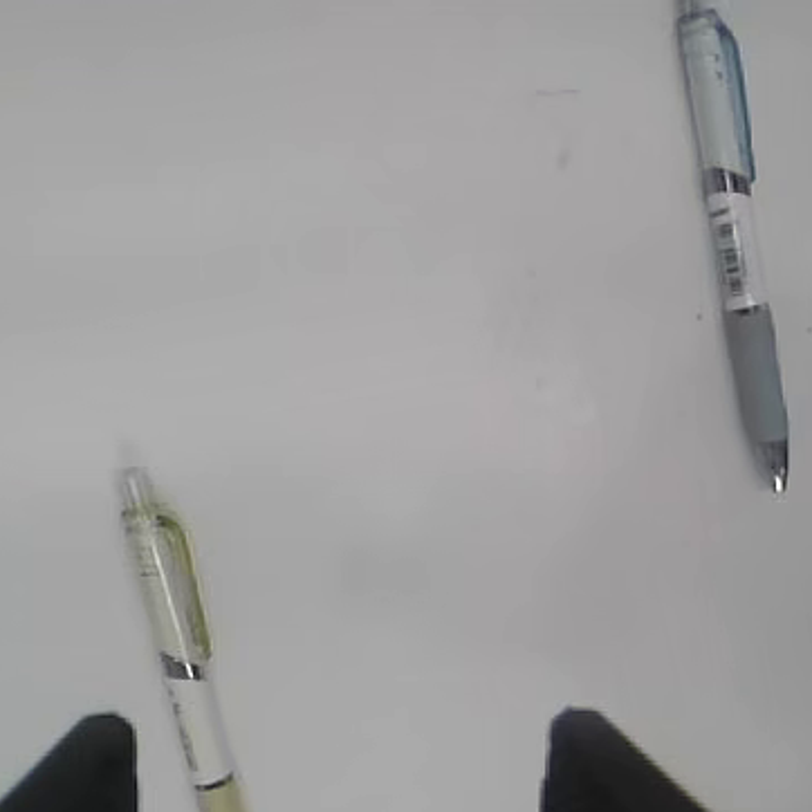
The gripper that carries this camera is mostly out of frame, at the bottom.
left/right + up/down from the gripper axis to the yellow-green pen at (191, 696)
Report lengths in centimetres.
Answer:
left: 4.1 cm, down: 9.4 cm
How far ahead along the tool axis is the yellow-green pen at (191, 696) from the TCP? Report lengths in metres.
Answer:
0.177 m
